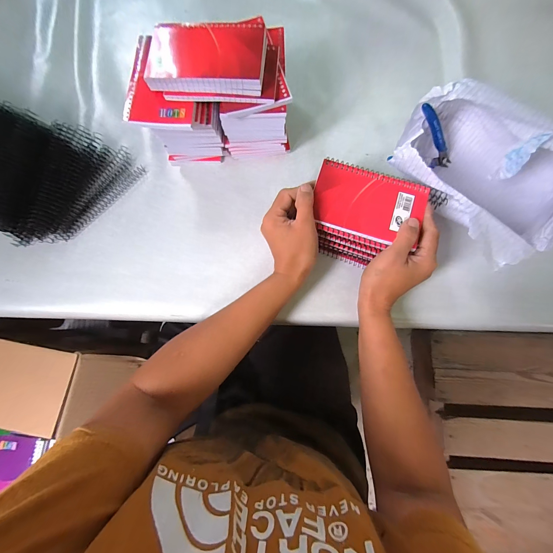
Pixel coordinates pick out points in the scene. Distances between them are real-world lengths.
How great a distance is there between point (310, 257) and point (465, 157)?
28.6cm

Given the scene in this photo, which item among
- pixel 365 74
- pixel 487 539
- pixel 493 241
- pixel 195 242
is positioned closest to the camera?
pixel 493 241

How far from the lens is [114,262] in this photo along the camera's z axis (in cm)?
37.7

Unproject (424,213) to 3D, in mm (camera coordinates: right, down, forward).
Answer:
(173, -74, 303)

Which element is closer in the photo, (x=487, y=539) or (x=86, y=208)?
(x=86, y=208)

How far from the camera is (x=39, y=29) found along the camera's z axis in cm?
46.9

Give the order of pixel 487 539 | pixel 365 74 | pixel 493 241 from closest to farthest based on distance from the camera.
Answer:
pixel 493 241 < pixel 365 74 < pixel 487 539

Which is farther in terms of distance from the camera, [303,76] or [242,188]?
[303,76]

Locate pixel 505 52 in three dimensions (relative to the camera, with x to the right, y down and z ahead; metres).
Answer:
(0.374, -0.366, 0.424)

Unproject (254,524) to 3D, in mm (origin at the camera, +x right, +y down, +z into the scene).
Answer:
(-18, 202, 211)

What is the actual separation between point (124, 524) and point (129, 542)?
0.012m

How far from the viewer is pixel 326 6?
47.1 cm

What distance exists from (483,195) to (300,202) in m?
0.282

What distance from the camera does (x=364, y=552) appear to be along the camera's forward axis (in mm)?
191

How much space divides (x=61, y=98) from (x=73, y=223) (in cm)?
22.5

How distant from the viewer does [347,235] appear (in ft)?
1.012

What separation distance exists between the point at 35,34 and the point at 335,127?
0.571 metres

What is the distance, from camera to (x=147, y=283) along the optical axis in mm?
371

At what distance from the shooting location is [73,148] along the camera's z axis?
38.8cm

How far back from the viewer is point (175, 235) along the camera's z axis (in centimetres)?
38.0

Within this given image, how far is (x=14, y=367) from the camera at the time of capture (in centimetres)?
48.4

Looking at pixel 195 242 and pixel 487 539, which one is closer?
pixel 195 242

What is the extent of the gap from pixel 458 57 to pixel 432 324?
0.431 m
